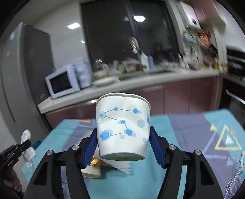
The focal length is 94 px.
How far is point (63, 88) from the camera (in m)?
0.739
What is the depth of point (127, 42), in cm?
107.6
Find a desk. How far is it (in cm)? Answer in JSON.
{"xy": [191, 127], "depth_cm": 26.2}
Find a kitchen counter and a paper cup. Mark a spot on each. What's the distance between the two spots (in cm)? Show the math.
Kitchen counter: pixel (137, 86), depth: about 65.1 cm
Paper cup: pixel (123, 128), depth: about 9.4 cm
Difference across the image: about 19.6 cm
Depth difference = 65.1 - 9.4 = 55.7 cm
Distance = sqrt(difference across the image^2 + depth difference^2) = sqrt(19.6^2 + 55.7^2) = 59.0 cm
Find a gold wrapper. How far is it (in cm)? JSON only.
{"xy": [94, 160], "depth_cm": 18.8}
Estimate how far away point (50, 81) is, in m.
0.700
